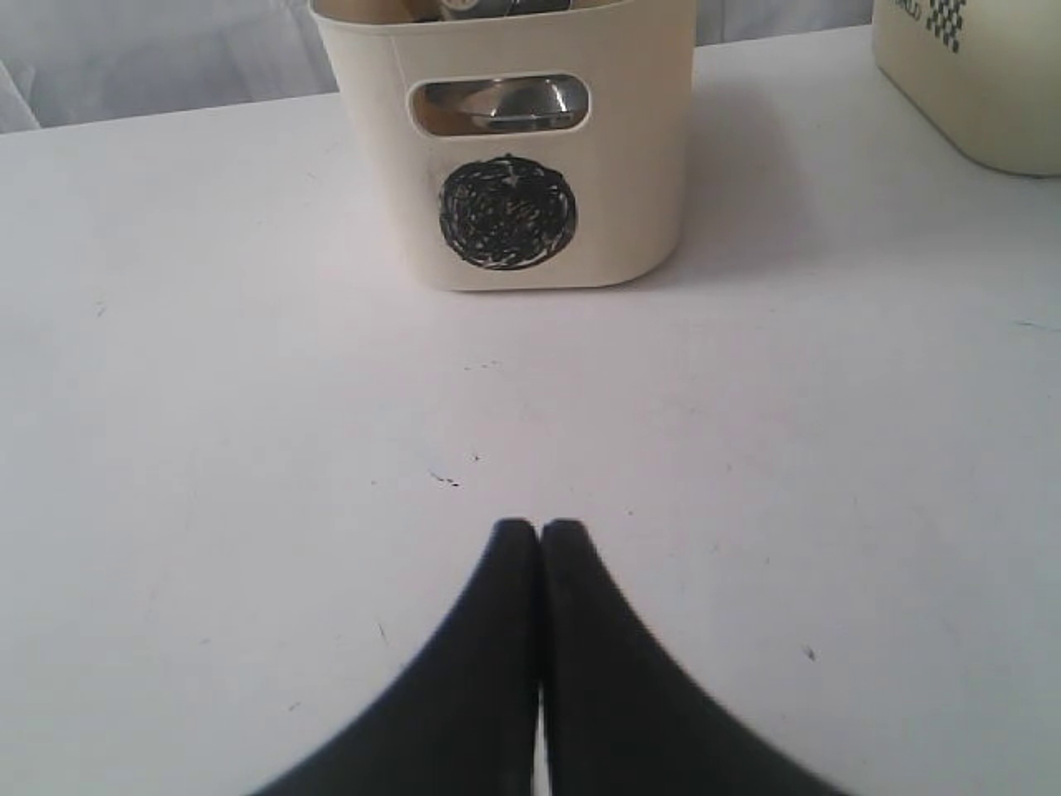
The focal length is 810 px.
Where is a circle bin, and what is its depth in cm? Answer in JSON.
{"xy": [521, 140], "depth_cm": 36.3}
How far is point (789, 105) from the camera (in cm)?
57.4
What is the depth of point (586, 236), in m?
0.398
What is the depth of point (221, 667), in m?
0.275
